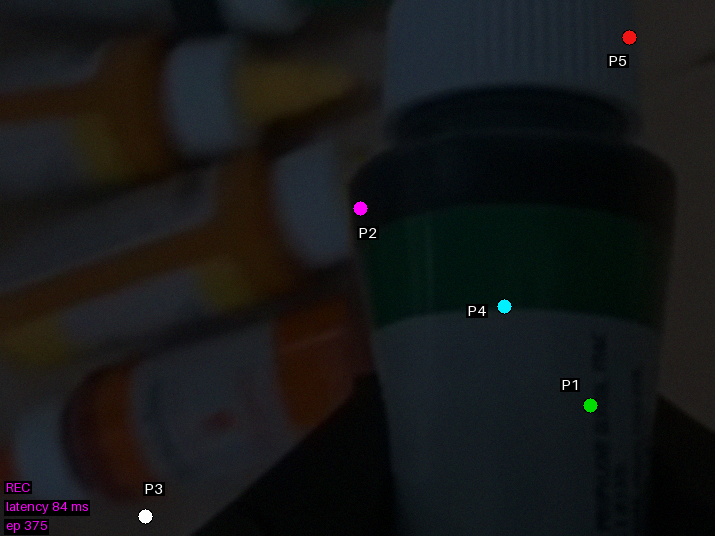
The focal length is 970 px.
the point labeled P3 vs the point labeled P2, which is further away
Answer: The point labeled P3.
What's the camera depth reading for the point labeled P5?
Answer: About 95 mm.
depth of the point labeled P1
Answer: About 82 mm.
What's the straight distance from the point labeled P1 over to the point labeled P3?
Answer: About 213 mm.
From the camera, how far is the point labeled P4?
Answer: About 83 mm.
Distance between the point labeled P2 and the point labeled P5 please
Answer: About 32 mm.
